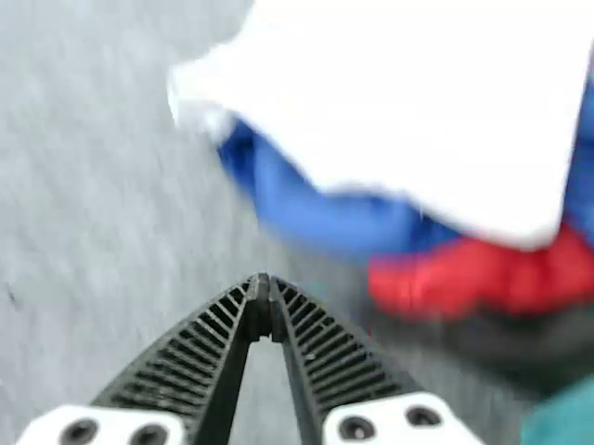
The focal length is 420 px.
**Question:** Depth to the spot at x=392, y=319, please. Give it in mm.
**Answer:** 184mm

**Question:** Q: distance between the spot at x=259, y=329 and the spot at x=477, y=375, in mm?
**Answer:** 100mm

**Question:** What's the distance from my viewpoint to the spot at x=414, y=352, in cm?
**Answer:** 17.6cm

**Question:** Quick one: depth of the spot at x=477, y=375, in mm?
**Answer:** 167mm

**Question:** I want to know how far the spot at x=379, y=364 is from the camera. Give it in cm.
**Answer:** 8.9cm

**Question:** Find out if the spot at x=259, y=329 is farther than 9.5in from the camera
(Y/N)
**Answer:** N

